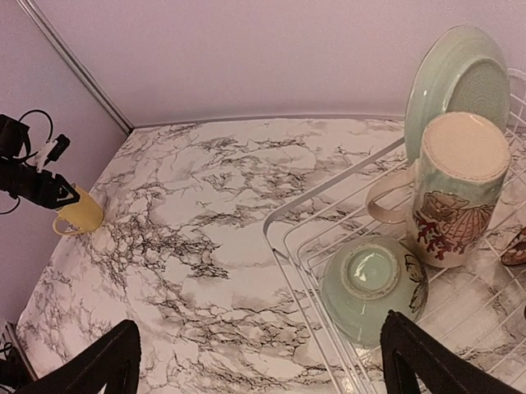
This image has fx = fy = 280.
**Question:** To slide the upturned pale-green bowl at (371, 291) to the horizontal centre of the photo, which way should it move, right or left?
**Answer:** Left

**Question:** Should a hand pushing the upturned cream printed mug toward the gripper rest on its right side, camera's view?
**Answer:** Yes

